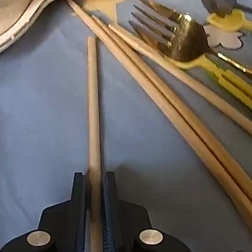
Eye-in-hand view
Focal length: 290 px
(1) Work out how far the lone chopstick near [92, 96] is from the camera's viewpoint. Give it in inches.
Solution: Around 5.9 inches
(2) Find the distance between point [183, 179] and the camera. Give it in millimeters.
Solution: Around 129 millimeters
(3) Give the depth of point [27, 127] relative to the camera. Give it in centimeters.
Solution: Around 14.2 centimeters
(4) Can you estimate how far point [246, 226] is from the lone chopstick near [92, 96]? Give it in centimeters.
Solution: Around 10.0 centimeters
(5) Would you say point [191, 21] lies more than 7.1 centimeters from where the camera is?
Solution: Yep
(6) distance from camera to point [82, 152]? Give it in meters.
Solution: Around 0.136 meters
